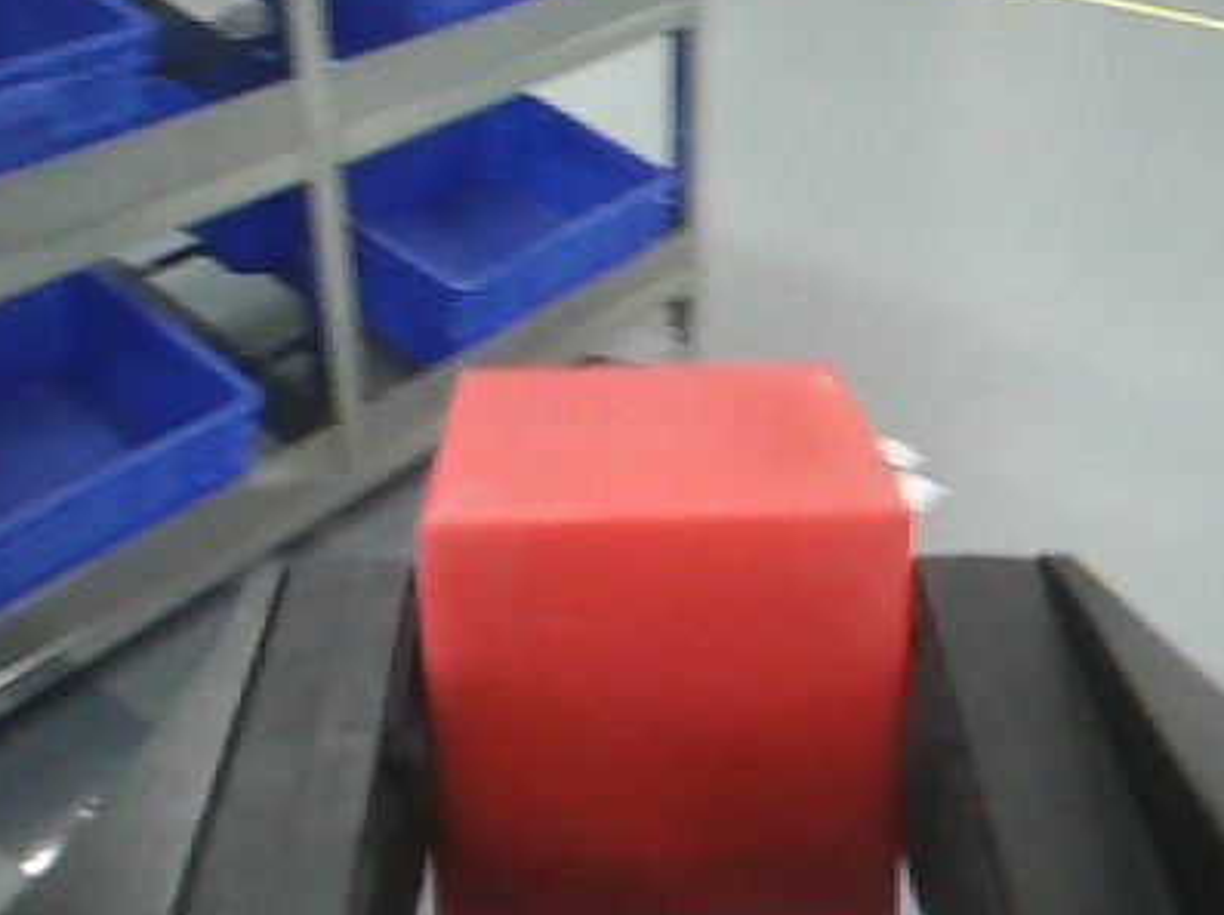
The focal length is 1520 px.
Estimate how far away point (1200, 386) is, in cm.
204.4
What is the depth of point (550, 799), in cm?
10.6
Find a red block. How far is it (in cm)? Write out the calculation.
Location: (670, 546)
Endpoints: (424, 658), (908, 646)
Size in pixels = sqrt((908 - 424)**2 + (658 - 646)**2) = 484 px
Physical size ~ 3.3 cm
Depth = focal length * physical size / size in pixels = 1520 * 3.3 / 484 = 10.4 cm
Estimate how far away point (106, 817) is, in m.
0.087
